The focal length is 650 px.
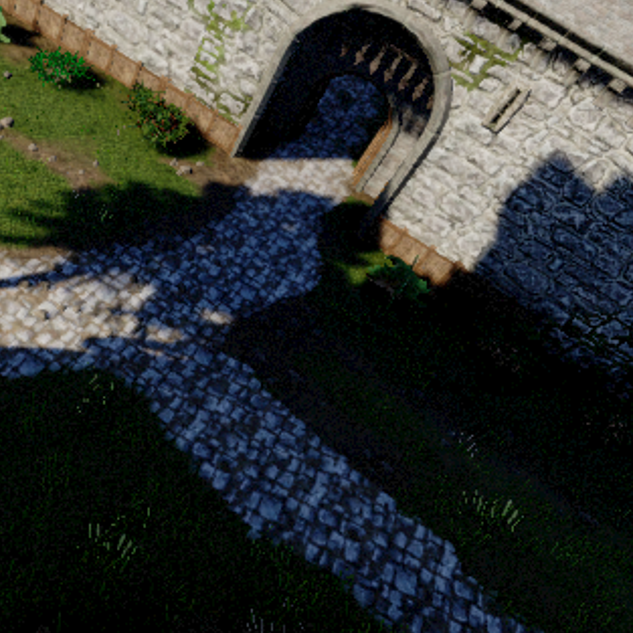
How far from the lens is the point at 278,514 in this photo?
12.9m

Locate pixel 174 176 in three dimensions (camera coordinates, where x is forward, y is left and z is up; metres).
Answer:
(18.98, 4.36, 4.28)

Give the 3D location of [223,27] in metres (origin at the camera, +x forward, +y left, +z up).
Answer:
(18.68, 2.86, 8.80)

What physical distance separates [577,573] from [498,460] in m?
3.18

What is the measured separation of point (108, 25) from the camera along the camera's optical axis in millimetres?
19729

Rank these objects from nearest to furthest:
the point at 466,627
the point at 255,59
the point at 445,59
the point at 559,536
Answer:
the point at 466,627 → the point at 559,536 → the point at 445,59 → the point at 255,59

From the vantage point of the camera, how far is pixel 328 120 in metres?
25.6

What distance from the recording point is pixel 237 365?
15.5 meters

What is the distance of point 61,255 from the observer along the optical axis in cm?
1505

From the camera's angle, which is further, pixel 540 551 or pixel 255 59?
pixel 255 59

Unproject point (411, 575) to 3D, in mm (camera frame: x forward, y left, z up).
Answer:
(13025, -1691, -4810)

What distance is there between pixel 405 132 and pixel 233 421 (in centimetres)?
1232

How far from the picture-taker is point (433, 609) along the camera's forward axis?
12682 mm

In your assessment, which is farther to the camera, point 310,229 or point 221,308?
point 310,229

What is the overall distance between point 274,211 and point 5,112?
8.48 metres

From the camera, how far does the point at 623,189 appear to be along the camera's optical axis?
60.3 feet

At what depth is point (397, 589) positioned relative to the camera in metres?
12.7

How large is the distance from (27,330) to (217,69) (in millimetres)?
10646

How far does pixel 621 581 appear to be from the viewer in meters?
15.9

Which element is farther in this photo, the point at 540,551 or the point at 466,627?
the point at 540,551

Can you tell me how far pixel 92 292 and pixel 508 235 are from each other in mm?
12408

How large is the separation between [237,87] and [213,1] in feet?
8.75

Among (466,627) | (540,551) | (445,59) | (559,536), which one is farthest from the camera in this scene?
(445,59)
